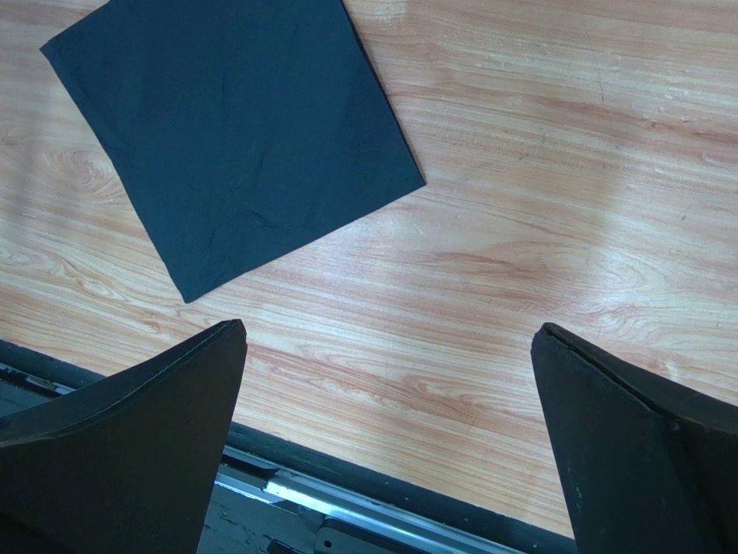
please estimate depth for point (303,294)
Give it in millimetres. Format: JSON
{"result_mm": 336}

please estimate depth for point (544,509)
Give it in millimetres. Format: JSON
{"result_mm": 316}

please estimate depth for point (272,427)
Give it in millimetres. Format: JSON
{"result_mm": 370}

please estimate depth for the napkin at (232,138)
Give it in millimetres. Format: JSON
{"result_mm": 324}

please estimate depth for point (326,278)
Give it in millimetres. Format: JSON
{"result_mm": 328}

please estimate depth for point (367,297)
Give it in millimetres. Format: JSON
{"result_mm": 322}

